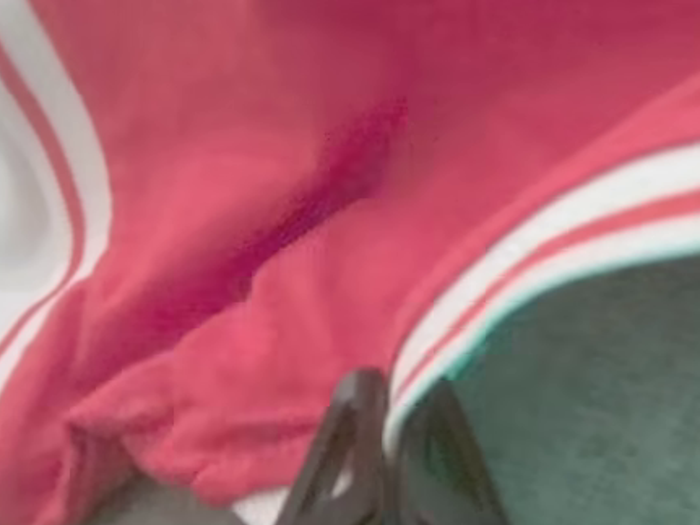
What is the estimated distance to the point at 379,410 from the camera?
87 millimetres

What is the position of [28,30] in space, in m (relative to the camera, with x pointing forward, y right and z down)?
(0.140, -0.054, -0.039)

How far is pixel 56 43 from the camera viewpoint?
0.453 ft

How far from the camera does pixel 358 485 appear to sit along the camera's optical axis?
0.252 feet

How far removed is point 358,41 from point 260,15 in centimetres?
1.4

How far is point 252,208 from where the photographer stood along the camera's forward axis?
0.391 ft

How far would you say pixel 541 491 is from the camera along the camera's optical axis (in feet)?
0.299

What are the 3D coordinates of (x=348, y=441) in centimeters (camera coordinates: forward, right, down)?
(8.3, 0.0, 1.9)

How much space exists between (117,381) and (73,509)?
2.1cm

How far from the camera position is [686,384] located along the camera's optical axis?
0.089m

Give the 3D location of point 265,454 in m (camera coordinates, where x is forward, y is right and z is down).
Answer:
(0.103, -0.011, 0.025)

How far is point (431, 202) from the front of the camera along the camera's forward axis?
115 mm

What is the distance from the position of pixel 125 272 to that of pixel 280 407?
0.037 metres

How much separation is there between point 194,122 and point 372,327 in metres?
0.046

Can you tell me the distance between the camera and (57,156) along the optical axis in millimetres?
143

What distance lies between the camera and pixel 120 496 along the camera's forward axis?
0.121 metres

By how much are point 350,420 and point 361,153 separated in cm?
4.7
